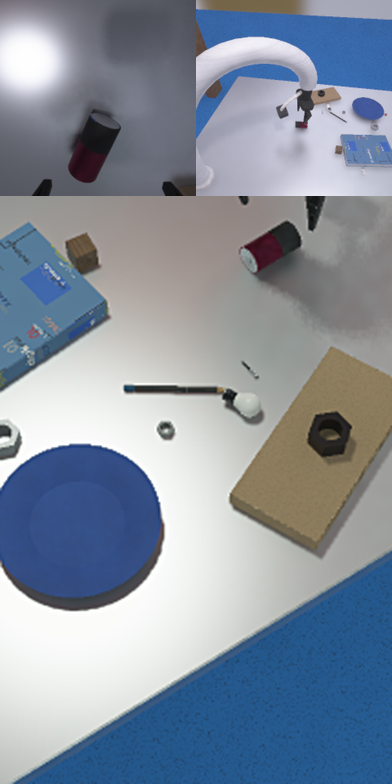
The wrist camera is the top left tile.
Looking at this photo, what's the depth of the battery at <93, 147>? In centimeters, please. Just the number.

13.9

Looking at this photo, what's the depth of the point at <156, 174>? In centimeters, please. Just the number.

20.0

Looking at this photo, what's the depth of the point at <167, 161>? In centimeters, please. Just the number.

19.6

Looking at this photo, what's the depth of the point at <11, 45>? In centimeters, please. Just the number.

13.5

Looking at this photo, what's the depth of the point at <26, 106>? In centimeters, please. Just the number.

15.2

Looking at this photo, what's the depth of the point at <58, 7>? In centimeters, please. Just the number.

13.2

